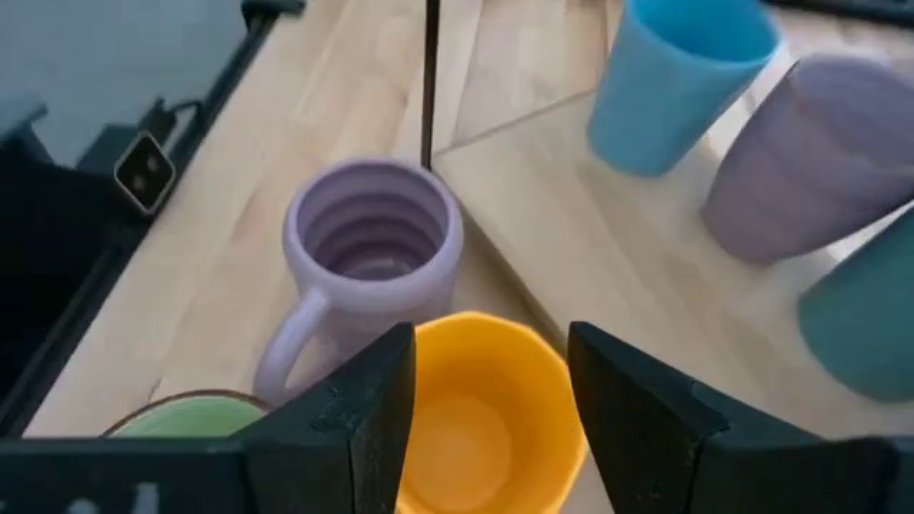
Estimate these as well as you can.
the ribbed purple mug located at (374, 236) ahead of fingertips along the gripper's pointing direction: 15.6 centimeters
approach-axis distance from the gripper tips to the orange mug located at (479, 416): 12.5 centimeters
the ribbed purple mug located at (374, 236) offset left or right of the gripper: left by 5.7 centimeters
the orange mug located at (479, 416) above/below tool axis (wrist cam): down by 12.5 centimeters
